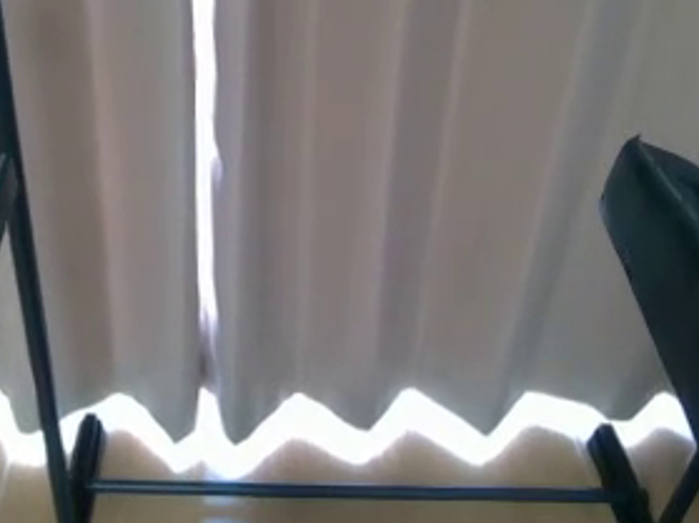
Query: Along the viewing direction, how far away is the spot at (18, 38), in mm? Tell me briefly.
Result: From the viewpoint of this photo, the spot at (18, 38) is 790 millimetres away.
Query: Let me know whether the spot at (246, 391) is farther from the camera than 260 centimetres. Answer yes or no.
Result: No.
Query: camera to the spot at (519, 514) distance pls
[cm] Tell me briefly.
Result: Looking through the camera, the spot at (519, 514) is about 114.3 centimetres away.
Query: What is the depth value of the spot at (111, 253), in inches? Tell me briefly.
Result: In camera coordinates, the spot at (111, 253) has a depth of 39.9 inches.
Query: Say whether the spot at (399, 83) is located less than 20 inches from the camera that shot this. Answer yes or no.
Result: No.
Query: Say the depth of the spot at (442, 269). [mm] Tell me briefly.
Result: In camera coordinates, the spot at (442, 269) has a depth of 1063 millimetres.
